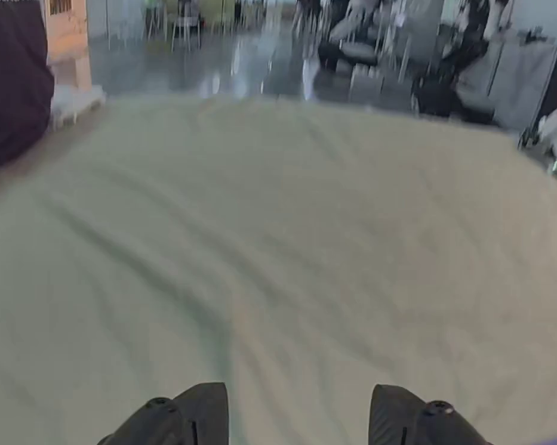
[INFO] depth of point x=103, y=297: 13.1 inches
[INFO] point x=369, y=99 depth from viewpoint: 116.4 inches
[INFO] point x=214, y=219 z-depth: 18.0 inches
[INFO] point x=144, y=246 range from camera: 15.9 inches
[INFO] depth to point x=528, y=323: 13.1 inches
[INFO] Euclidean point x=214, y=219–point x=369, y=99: 114.2 inches
